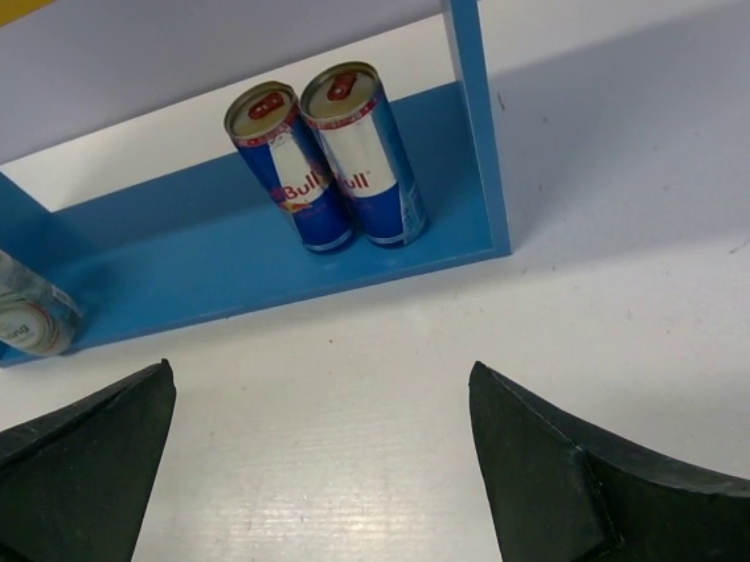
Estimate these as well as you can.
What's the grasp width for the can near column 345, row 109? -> About 1.9 inches
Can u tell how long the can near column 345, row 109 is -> About 5.3 inches
